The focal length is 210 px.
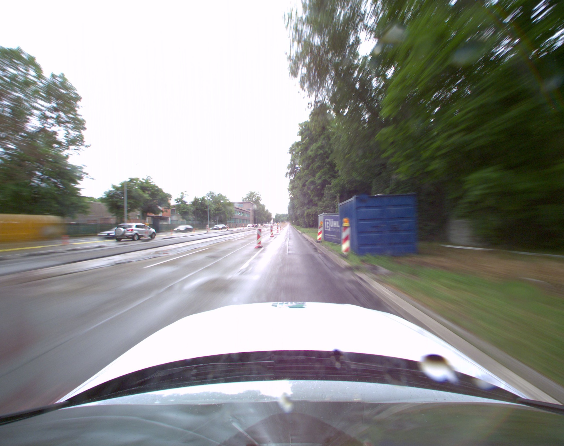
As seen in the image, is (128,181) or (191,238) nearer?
(191,238)

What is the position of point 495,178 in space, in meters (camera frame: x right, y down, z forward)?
(5.55, -1.13, 5.59)

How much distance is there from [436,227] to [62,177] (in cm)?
3442

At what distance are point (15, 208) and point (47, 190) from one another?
3.14 meters

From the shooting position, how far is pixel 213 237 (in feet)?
76.1

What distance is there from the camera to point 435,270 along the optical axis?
586 centimetres

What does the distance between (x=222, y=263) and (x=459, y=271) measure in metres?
7.61

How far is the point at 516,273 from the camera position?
16.4 feet

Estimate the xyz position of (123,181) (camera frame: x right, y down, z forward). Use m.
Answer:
(-25.33, -6.26, 32.89)

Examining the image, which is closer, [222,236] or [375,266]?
[375,266]

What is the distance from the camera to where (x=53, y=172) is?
72.3ft

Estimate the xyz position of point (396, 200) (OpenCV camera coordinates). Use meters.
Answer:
(4.31, -0.82, 8.20)

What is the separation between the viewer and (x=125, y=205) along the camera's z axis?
30.5m

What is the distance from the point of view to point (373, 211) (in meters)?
8.24

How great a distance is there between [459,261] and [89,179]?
35539 mm

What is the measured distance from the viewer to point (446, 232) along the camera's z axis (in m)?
11.2

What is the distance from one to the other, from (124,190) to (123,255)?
2969 centimetres

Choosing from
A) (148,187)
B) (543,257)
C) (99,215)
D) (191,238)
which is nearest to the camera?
(543,257)

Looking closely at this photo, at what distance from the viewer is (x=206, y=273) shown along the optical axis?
6.62 m

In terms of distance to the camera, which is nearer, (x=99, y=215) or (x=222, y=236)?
(x=222, y=236)

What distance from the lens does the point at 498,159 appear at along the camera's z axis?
7.13 meters

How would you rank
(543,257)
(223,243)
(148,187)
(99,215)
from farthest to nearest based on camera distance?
(99,215) → (148,187) → (223,243) → (543,257)

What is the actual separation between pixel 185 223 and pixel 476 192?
66.1 meters
